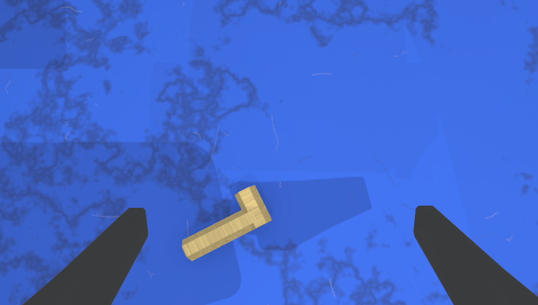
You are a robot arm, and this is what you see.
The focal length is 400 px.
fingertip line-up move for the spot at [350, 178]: 3 centimeters right; 0 centimeters up
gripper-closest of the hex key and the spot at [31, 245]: the hex key
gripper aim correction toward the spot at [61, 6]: 11 centimeters left; 7 centimeters up
